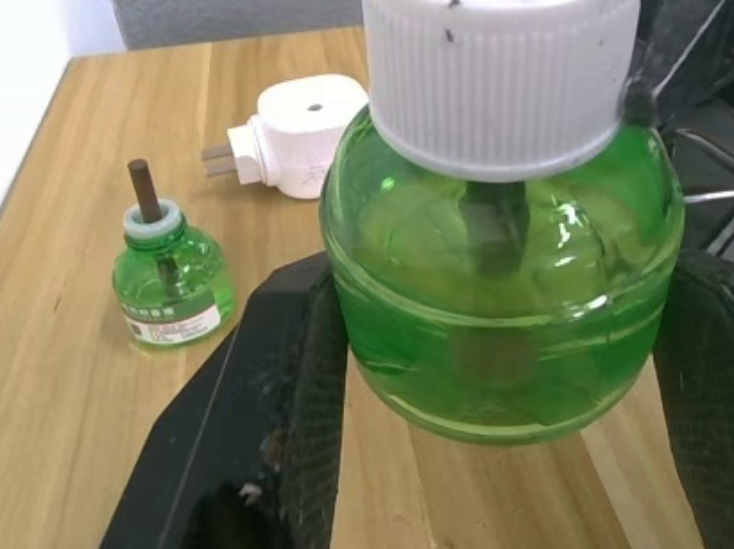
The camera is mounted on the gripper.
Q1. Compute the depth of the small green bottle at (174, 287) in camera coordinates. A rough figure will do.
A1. about 26 cm

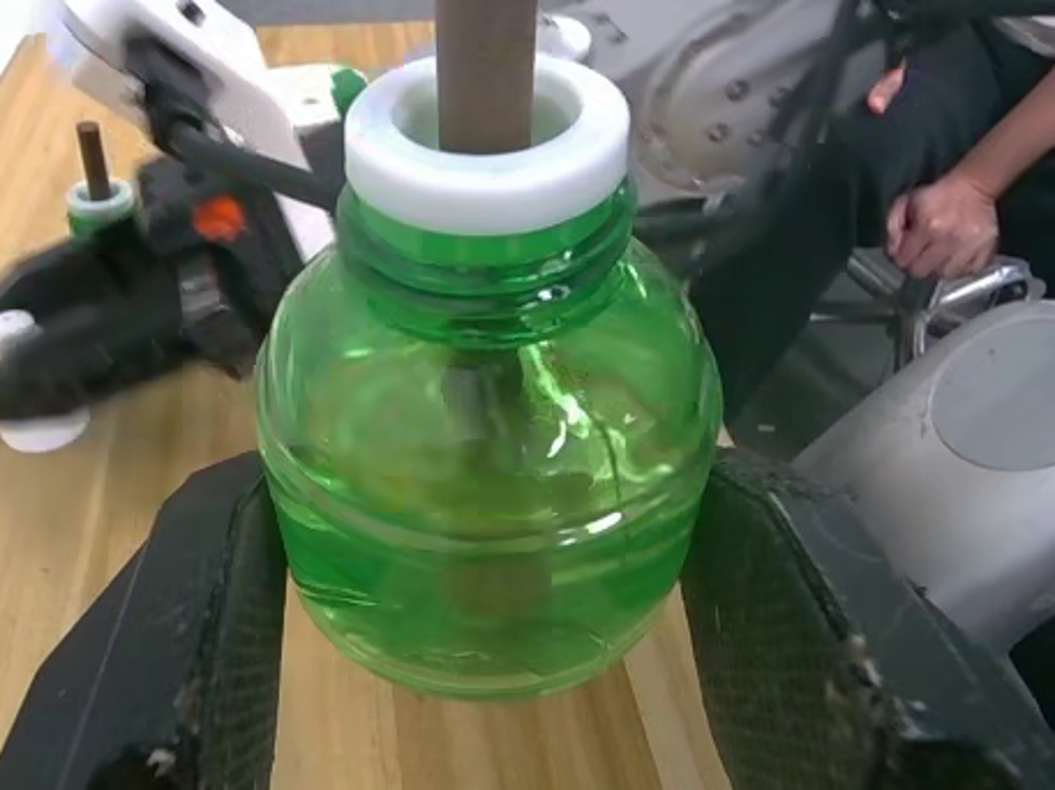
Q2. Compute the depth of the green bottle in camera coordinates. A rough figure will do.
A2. about 7 cm

